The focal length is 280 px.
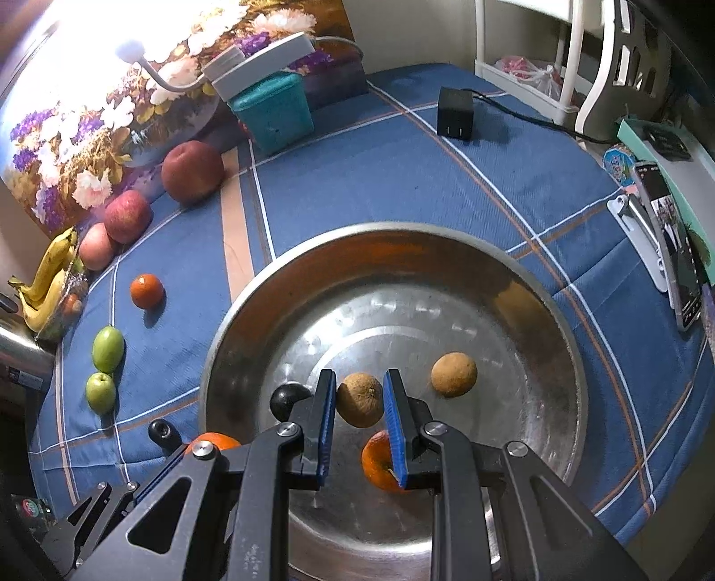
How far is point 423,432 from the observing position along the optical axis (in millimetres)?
79

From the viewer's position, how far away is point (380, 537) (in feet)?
0.409

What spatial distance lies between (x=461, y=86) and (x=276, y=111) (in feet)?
0.910

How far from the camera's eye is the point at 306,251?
172mm

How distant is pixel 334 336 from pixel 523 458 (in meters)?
0.138

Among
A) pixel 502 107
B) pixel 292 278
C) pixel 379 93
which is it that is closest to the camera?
pixel 292 278

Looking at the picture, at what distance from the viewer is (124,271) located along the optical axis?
0.259 metres

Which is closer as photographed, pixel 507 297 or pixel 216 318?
pixel 507 297

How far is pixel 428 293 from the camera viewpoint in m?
0.177

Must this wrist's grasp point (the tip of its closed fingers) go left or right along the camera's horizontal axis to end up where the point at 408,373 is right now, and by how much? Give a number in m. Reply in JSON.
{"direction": "right", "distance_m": 0.031}

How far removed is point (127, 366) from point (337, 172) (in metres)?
0.292

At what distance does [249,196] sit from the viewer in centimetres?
25.0

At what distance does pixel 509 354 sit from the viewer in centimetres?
15.2

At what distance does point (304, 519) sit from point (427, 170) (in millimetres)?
292

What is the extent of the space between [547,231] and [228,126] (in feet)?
1.278

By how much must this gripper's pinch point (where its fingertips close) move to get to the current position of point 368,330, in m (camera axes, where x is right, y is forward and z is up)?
(0.007, 0.050, 0.022)

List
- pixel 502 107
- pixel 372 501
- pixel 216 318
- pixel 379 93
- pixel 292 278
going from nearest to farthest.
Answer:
pixel 372 501 < pixel 292 278 < pixel 216 318 < pixel 502 107 < pixel 379 93

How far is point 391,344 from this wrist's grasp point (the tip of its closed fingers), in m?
0.050

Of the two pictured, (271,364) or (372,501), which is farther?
(271,364)

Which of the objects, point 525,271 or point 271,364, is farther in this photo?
point 271,364

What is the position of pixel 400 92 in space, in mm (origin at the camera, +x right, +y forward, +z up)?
(62, 292, 299)

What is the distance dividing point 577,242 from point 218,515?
0.277 m

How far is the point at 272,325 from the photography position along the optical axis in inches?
7.03

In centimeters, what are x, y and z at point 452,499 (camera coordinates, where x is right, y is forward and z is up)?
(2.3, 5.1, -4.6)

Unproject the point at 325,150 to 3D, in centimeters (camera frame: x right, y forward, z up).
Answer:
(-3.2, 25.7, 16.7)

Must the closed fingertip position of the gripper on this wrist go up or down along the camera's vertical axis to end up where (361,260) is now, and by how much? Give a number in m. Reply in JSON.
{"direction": "up", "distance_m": 0.067}

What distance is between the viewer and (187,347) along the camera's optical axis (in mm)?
199
